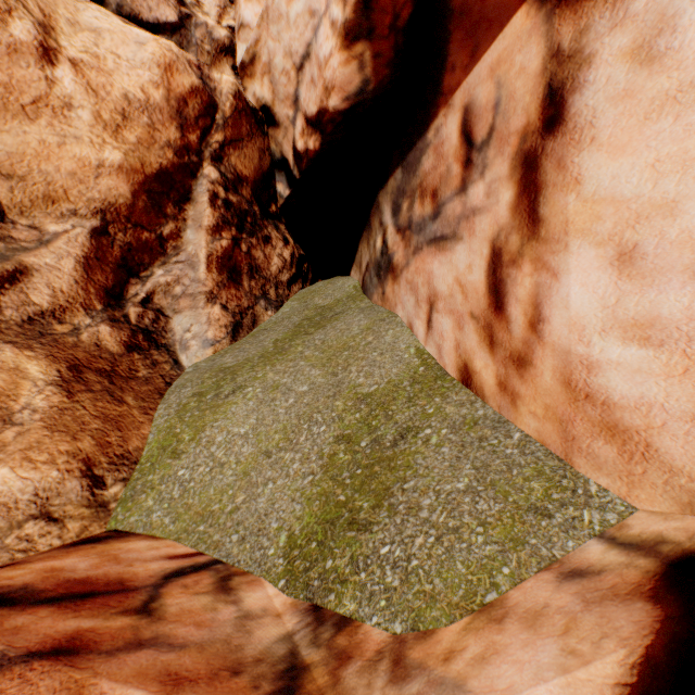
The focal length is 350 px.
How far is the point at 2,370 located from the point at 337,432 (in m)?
4.39

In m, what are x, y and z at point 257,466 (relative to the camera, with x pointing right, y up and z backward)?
(-1.18, -1.57, -4.59)

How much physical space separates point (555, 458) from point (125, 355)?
6.68m

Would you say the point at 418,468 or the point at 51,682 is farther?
the point at 418,468

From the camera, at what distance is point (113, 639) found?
2.49 meters

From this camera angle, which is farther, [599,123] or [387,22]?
[387,22]

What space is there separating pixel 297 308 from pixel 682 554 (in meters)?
8.15

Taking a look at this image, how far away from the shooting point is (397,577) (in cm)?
275

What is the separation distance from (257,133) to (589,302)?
7.60 metres

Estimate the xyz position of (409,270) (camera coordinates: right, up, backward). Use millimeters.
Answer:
(1068, 1310, -5945)

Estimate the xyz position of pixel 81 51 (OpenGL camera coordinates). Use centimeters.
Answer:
(-385, 429, -504)

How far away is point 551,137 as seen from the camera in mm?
3061

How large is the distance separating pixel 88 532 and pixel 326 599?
3.33 m

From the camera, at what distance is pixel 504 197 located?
3.65 m

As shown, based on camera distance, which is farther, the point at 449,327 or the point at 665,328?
the point at 449,327

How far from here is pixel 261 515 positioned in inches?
159

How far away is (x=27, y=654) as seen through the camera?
2.29 meters

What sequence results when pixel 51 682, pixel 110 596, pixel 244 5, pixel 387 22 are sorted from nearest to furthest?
pixel 51 682
pixel 110 596
pixel 387 22
pixel 244 5

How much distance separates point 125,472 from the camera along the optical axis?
4.96 metres

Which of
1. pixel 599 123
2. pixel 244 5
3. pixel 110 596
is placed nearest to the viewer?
pixel 599 123

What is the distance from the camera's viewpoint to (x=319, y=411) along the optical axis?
16.4ft

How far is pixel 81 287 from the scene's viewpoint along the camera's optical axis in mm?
5719

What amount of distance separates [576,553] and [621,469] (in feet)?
2.51
